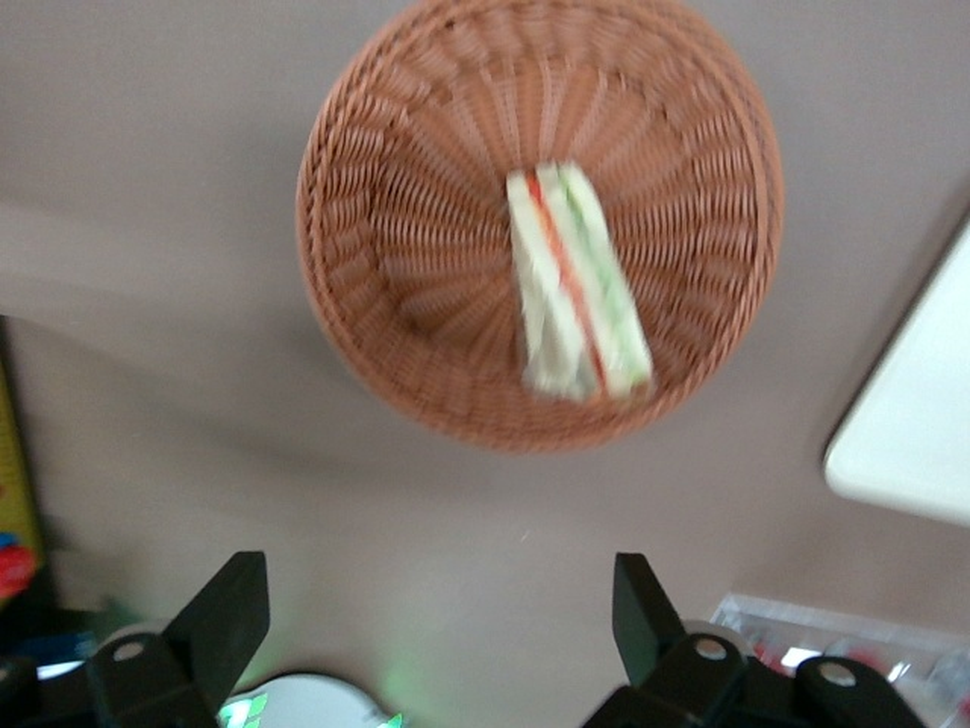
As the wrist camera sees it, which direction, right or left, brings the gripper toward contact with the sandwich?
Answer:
Right
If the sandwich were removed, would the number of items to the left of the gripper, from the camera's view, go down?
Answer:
No
